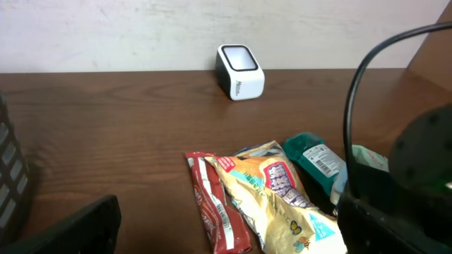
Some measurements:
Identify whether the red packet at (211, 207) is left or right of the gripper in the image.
Left
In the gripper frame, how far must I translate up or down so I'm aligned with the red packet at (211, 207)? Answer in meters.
Down 0.141 meters
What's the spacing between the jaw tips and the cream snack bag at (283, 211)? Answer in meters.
About 0.198 meters
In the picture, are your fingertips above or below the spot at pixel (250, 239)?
Above
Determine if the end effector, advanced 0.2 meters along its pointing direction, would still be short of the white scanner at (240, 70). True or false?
True
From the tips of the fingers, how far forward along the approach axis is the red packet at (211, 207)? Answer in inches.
About 5.5 inches
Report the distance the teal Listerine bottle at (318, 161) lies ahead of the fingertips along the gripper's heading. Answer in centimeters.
About 22.8 centimeters
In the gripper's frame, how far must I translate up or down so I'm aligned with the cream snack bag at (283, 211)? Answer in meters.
Down 0.135 meters
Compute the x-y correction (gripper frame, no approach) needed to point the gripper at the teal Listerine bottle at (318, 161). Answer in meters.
Right 0.144 meters, then down 0.134 meters
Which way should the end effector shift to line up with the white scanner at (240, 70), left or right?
Right
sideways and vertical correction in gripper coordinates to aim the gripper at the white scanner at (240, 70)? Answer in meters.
Right 0.028 meters, then down 0.040 meters
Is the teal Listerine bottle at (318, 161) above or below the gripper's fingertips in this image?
Above
